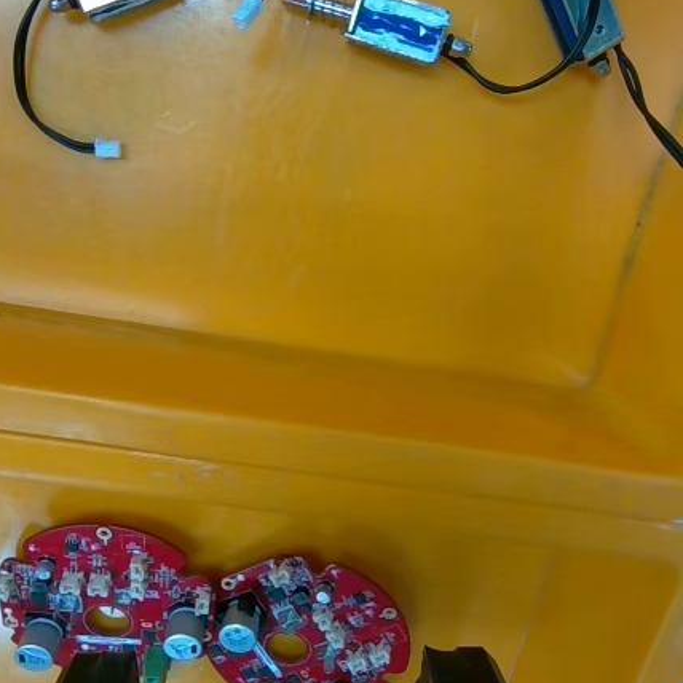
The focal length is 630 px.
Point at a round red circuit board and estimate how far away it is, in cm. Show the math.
Position in the image: (96, 586)
Edges: (1, 600), (208, 583)
Size in pixels = sqrt((208 - 1)^2 + (600 - 583)^2) = 208 px
Physical size ≈ 8.6 cm
Depth = focal length * physical size / size in pixels = 630 * 8.6 / 208 = 26.0 cm
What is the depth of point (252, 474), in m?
0.179
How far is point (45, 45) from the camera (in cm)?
20.6
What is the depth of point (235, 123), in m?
0.215
